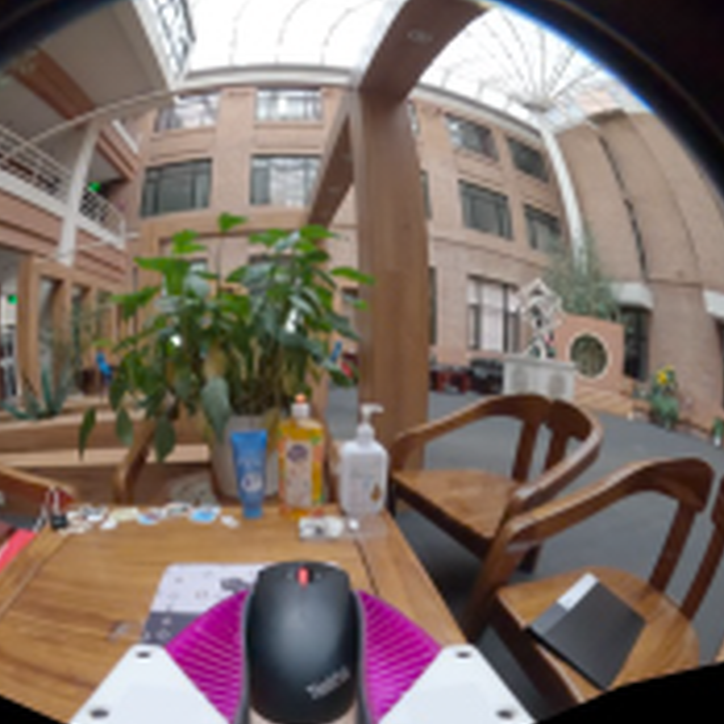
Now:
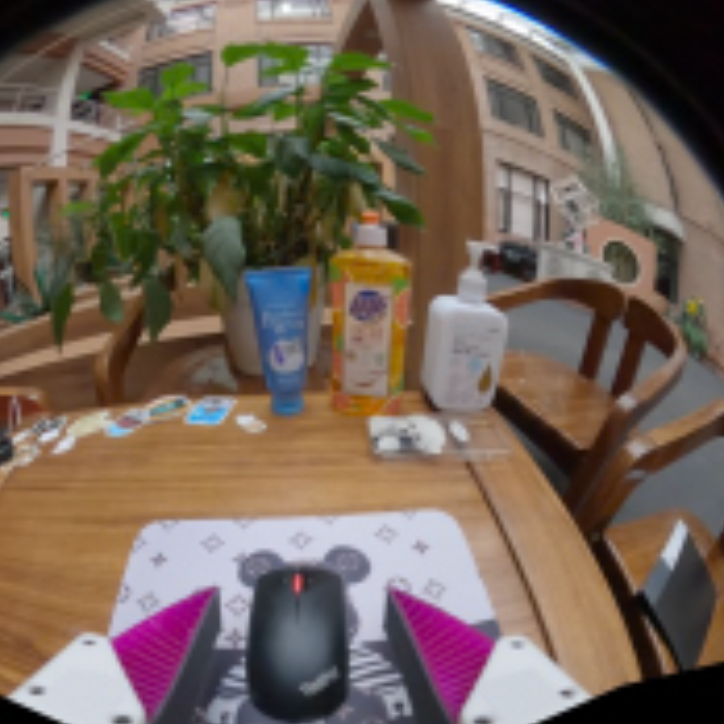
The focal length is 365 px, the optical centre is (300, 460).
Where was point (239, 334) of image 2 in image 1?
[222, 464]
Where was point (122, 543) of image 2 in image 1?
[156, 574]
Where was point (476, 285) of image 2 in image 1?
[368, 433]
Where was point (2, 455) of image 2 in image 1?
[59, 524]
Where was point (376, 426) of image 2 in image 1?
[303, 523]
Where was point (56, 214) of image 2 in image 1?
[58, 315]
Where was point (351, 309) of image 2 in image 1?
[288, 455]
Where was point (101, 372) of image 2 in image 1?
[119, 481]
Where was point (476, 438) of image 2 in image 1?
[363, 527]
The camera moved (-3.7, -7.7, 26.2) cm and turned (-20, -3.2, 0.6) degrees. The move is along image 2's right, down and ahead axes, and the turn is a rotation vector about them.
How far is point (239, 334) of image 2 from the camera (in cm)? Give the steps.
Same point in image 1: (222, 464)
Lens distortion: small
With the camera's turn undone = (222, 464) rotated by (20, 3.2, -0.6) degrees = (239, 333)
Parallax in y = 333 - 334 = -1 px, too small to triangulate
Depth ~ 80.2 cm
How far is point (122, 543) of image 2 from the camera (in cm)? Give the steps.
Same point in image 1: (156, 574)
Lens distortion: too large to triangulate
Depth ~ 26.8 cm
